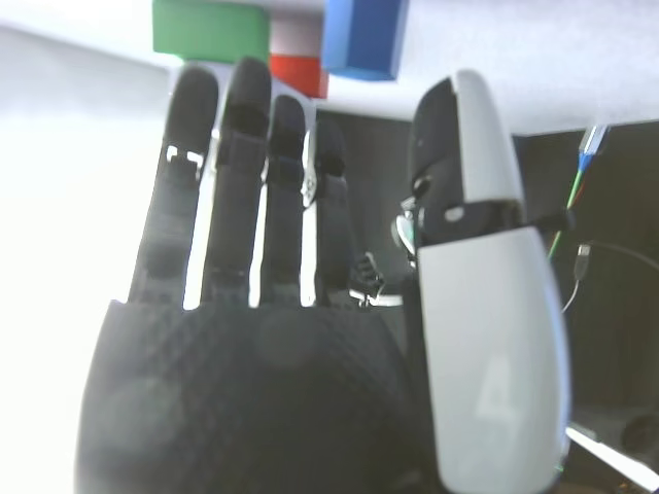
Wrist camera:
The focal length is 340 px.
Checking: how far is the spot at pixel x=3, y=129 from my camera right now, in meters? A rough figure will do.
roughly 0.36 m
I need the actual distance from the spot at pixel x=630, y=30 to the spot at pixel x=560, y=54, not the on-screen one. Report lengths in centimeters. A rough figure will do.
roughly 5 cm
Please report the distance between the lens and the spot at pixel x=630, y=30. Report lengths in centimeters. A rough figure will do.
roughly 14 cm
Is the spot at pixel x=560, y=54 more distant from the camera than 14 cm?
yes
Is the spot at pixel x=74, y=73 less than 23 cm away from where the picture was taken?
no
